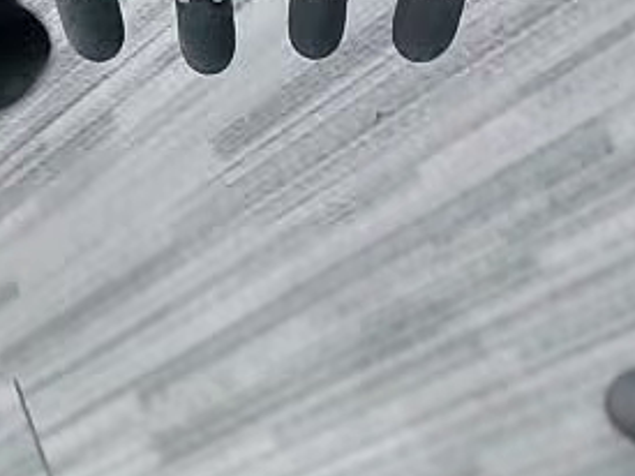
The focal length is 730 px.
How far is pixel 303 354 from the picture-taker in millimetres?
690

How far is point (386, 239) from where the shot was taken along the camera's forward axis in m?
0.66

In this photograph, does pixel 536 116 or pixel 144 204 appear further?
pixel 144 204

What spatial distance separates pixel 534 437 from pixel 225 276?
0.30 meters

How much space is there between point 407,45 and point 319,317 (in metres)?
0.49

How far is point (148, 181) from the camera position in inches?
29.44

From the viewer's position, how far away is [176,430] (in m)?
0.74

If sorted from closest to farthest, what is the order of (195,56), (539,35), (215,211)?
(195,56)
(539,35)
(215,211)

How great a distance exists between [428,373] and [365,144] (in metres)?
0.20

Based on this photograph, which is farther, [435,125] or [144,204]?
[144,204]

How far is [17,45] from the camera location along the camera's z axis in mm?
51

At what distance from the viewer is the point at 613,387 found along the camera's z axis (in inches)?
23.66

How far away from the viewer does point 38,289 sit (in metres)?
0.80

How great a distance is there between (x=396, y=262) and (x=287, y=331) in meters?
0.12

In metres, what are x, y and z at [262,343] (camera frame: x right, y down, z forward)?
(-0.054, 0.100, 0.704)

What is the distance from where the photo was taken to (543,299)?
2.023 feet

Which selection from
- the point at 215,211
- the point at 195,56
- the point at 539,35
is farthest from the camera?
the point at 215,211

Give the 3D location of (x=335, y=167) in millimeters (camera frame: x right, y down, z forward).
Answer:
(15, -64, 674)

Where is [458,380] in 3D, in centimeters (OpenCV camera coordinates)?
(11.2, 11.7, 64.4)

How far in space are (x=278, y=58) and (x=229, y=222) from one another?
164 mm

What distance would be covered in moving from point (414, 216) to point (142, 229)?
0.28 m

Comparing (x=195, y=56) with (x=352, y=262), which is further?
(x=352, y=262)

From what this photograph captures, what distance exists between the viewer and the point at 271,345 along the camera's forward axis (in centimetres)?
70.0
